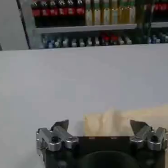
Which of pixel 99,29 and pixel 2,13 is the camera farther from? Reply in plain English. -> The more distant is pixel 2,13.
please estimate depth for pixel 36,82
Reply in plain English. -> Looks like 39.6 centimeters.
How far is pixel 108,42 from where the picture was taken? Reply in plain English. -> 136.0 centimeters or so.
